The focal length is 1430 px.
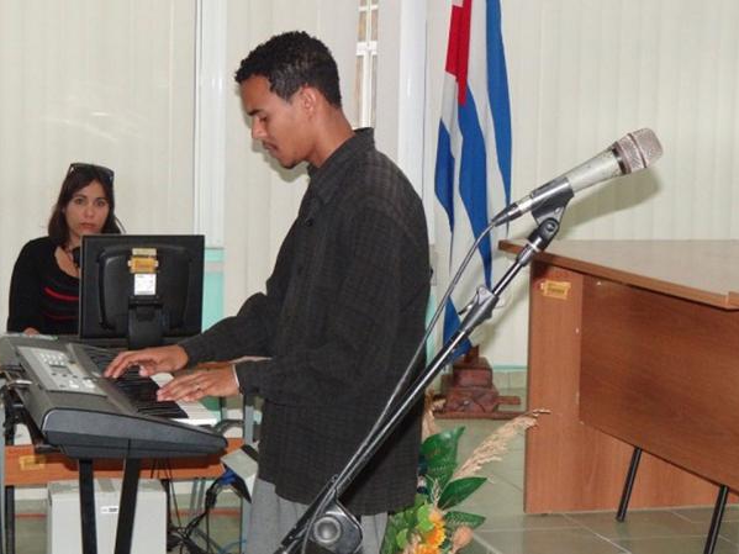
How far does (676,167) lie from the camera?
6432 mm

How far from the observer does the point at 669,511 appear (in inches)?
183

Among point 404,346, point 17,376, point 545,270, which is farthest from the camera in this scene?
point 545,270

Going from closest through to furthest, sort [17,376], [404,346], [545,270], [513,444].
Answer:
[404,346], [17,376], [545,270], [513,444]

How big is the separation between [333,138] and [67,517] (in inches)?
75.6

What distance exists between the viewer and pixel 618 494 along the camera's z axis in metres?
4.64

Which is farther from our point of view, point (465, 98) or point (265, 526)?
point (465, 98)

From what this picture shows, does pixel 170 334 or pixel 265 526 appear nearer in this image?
pixel 265 526

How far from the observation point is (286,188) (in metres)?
5.08

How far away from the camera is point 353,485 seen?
240 centimetres

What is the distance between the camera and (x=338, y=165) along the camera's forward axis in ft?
7.68

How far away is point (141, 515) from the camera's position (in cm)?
393

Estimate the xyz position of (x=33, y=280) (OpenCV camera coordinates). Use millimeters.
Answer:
(-1060, 12, 4508)

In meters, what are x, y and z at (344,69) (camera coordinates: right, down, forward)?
(-0.09, -0.76, 5.20)

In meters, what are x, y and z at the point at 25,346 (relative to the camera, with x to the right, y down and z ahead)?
(-0.75, 0.15, 3.12)

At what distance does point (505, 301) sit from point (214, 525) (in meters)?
2.04

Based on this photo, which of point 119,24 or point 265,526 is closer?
point 265,526

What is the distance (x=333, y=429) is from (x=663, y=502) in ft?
8.53

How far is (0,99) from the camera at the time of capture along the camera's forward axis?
4817mm

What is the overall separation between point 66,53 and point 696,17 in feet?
9.52

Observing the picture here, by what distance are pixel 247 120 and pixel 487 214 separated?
0.91 m

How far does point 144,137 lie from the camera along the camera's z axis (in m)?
5.01

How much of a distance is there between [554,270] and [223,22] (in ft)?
4.87
